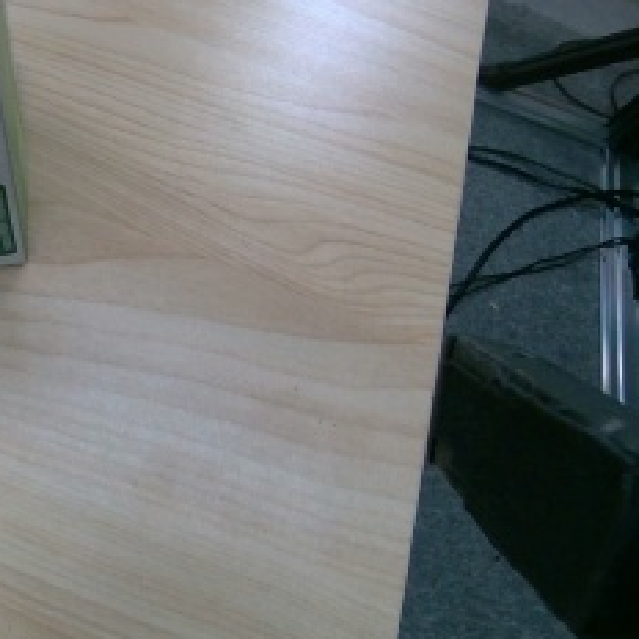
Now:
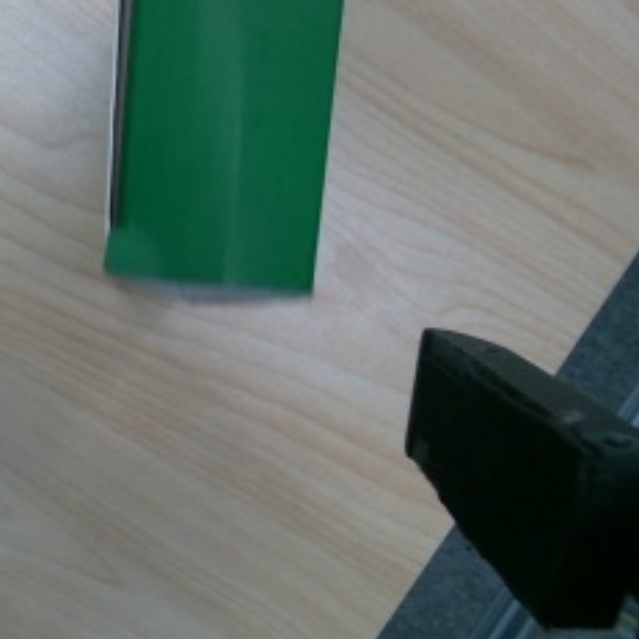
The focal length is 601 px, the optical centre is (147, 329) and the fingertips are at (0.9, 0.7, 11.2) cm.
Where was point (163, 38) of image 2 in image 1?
out of view
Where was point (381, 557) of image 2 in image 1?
[352, 542]
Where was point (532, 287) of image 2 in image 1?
[385, 215]
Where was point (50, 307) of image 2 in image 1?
out of view
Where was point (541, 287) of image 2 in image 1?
[392, 214]
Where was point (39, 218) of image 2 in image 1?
out of view
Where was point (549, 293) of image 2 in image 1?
[402, 217]
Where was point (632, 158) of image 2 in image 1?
[415, 105]
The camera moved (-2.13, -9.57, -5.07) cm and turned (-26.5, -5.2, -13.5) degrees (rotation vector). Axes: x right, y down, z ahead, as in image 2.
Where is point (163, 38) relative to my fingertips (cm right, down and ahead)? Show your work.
Same point in image 1: out of view, so can't triangulate
Depth by eye ≈ 12.7 cm
Right of the camera = (x - centre x) * depth / focal length = (163 - 147) * 12.7 / 601 = 0.3 cm
Down from the camera = (y - centre y) * depth / focal length = (38 - 329) * 12.7 / 601 = -6.1 cm
Offset = (right, down, depth) - fingertips = (0.3, -6.1, 12.7) - (0.9, 0.7, 11.2) = (-0.6, -6.8, 1.5) cm
Would closing now pinch that exact spot? no
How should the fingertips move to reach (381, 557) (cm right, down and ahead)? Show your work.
Same point in image 1: (352, 542)
Lens distortion: small
Without the rotation = (352, 542) rotated by (26.5, 5.2, 13.5) degrees = (377, 306)
Shift in y = 306 - 557 = -251 px
Pixels from centre = 306 - 329 = -23 px
Depth = (focal length * move down - pixels from centre * move ahead) / shift = (601 * (-9.57) - (-23) * (-5.07)) / (-251) = (-5751.57 - 116.61) / (-251) = -5868.18 / (-251) = 23.4 cm
Right of the camera ≈ 9.2 cm
Down from the camera ≈ 9.0 cm
Offset = (right, down, depth) - fingertips = (9.2, 9.0, 23.4) - (0.9, 0.7, 11.2) = (8.3, 8.3, 12.2) cm
Would closing now pinch that exact spot? no
